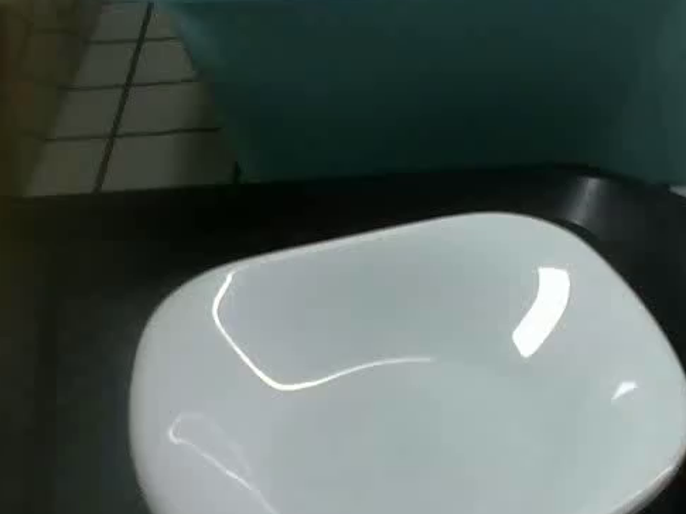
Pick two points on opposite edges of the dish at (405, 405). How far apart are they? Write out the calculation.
Physical size ≈ 12.5 cm
Edge pixels: (135, 467), (675, 356)
Size in the image = √((675 − 135)² + (467 − 356)²) = 551 px
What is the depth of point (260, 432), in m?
0.318
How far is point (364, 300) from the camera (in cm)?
34.7
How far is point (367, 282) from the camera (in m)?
0.349
